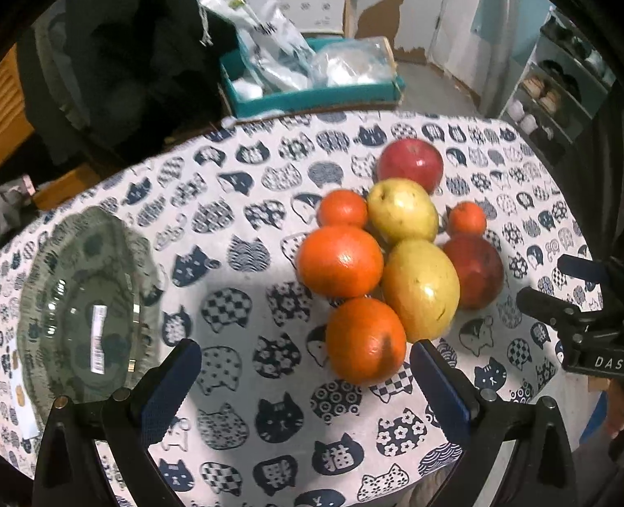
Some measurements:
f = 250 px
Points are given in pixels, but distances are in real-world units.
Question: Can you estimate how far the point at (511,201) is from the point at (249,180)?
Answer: about 14.5 inches

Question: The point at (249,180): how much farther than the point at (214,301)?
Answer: about 2.7 inches

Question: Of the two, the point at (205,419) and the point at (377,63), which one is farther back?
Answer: the point at (377,63)

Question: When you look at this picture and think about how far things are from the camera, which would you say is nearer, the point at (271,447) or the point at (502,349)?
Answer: the point at (271,447)

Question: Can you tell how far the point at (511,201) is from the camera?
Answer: about 11.3 inches

